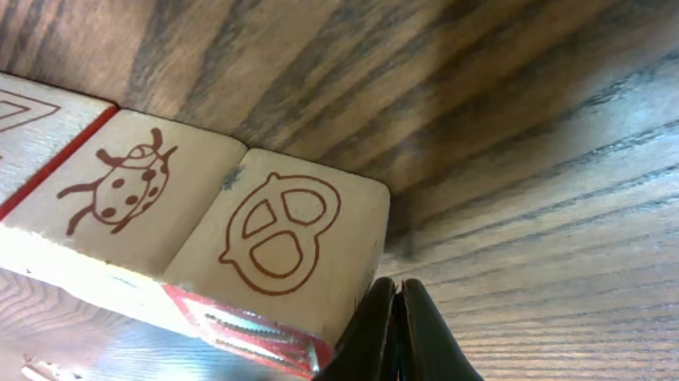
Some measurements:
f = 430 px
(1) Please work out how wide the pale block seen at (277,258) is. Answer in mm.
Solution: 31 millimetres
